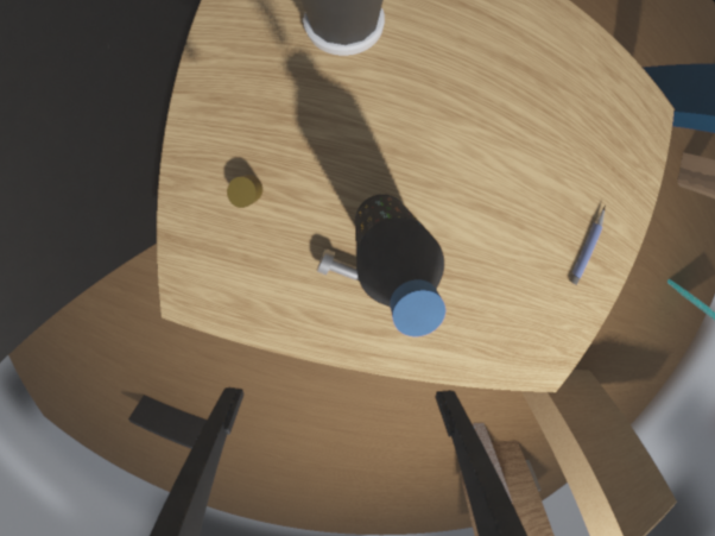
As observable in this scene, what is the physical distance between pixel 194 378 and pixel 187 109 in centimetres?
168.7

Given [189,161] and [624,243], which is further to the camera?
[624,243]

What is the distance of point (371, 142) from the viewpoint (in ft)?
0.996

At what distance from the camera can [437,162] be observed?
1.028ft

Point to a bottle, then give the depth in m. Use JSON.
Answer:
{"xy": [400, 264], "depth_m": 0.173}

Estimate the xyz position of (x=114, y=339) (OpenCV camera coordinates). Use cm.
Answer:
(-162.7, 47.2, 136.0)

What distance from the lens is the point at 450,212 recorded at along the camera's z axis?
13.30 inches

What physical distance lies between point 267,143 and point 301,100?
0.210 feet

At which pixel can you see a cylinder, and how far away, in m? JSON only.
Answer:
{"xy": [244, 190], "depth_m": 0.295}

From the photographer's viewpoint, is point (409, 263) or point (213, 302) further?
point (213, 302)

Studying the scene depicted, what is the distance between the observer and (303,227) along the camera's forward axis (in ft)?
1.125

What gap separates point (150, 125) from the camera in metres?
0.455

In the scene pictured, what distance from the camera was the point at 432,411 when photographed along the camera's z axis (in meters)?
1.588

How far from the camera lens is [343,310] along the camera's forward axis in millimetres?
391

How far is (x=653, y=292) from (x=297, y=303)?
2535 mm

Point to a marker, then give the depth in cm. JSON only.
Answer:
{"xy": [587, 248], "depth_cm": 34.5}

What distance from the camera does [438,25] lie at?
0.795 feet

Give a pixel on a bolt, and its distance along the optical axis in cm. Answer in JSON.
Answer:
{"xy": [335, 265], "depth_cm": 34.0}

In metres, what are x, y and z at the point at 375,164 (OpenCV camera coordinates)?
(0.022, -0.120, 0.314)

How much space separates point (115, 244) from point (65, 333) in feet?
6.962

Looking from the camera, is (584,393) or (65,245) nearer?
(65,245)
